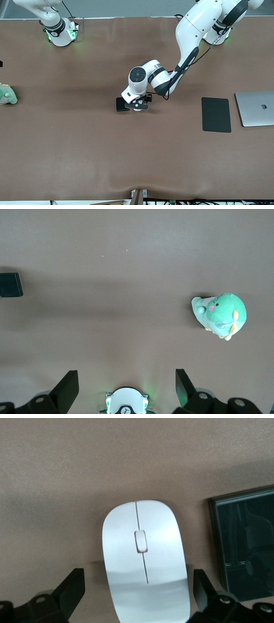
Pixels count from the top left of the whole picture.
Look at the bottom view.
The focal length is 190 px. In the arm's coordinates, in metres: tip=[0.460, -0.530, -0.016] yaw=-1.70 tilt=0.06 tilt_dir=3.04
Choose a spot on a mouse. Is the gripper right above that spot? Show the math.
Mouse: at (143, 556)
Where the gripper would land: (139, 580)
Gap right in the picture ~ 0.006 m
Gap up in the picture ~ 0.036 m
Picture right, in the arm's axes = (cos(yaw), sin(yaw)) = (cos(-1.70), sin(-1.70)) = (-0.129, -0.992)
Picture up, in the arm's axes = (-sin(yaw), cos(yaw)) = (0.992, -0.129)
Move = gap right * picture right + gap up * picture up = 0.006 * (-0.129, -0.992) + 0.036 * (0.992, -0.129) = (0.035, -0.011) m
Goal = tip + move = (0.460, -0.530) + (0.035, -0.011) = (0.495, -0.541) m
Length of the move = sqrt(0.035**2 + (-0.011)**2) = 0.037 m
Lined up (within 0.02 m)? 0.037 >= 0.02, so no
